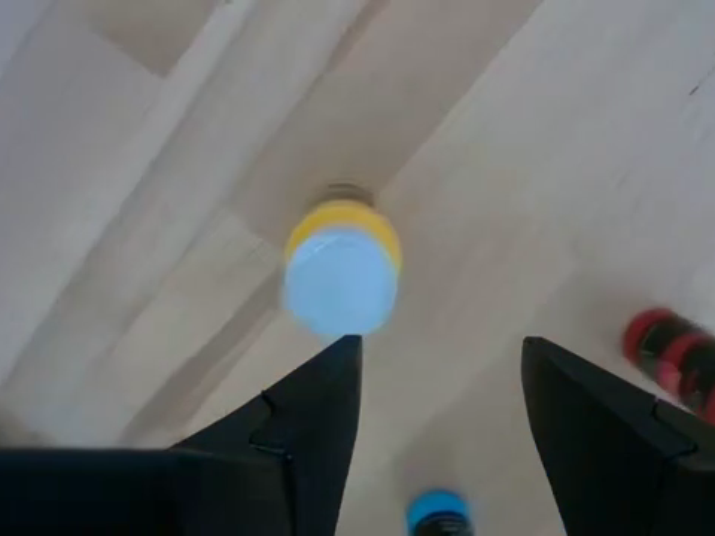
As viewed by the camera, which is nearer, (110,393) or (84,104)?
(84,104)

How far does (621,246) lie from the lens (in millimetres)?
214

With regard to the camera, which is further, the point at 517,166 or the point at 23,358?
the point at 23,358

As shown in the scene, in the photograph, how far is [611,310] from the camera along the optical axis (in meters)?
0.22

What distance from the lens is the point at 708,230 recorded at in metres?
0.21

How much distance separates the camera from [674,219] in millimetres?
211

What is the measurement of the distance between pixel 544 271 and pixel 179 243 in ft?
0.54

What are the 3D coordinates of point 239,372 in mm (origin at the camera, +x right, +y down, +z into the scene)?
(-55, 49, 231)

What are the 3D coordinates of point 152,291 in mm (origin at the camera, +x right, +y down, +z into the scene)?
(-90, 10, 220)

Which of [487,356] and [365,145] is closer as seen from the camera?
[365,145]

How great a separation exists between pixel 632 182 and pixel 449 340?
0.11 metres

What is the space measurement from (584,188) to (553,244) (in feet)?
0.09

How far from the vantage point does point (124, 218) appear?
0.21 metres

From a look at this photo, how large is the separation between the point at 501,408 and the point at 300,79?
7.06 inches

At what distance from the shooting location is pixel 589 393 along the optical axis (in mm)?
73

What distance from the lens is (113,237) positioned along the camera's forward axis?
21.4 centimetres

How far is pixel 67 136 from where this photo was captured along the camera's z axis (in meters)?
0.20
